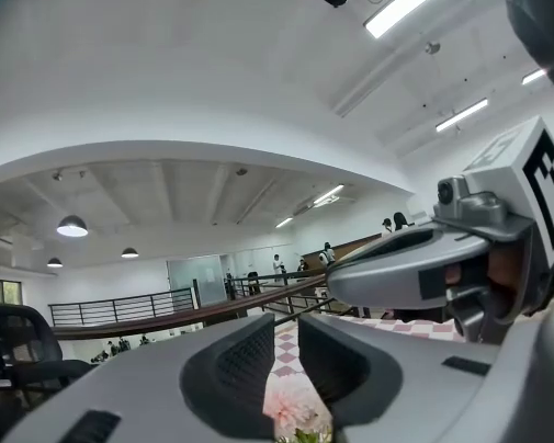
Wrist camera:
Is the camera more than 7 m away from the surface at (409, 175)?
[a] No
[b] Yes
a
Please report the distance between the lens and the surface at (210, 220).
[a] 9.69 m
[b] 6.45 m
b
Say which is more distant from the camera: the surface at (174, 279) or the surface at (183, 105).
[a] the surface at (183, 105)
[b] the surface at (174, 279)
b
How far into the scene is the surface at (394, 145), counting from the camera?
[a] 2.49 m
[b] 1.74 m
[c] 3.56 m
c
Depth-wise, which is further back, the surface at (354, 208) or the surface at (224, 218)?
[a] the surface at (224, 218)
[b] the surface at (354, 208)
a
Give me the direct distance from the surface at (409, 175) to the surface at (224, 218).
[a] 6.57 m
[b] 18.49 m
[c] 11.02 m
a
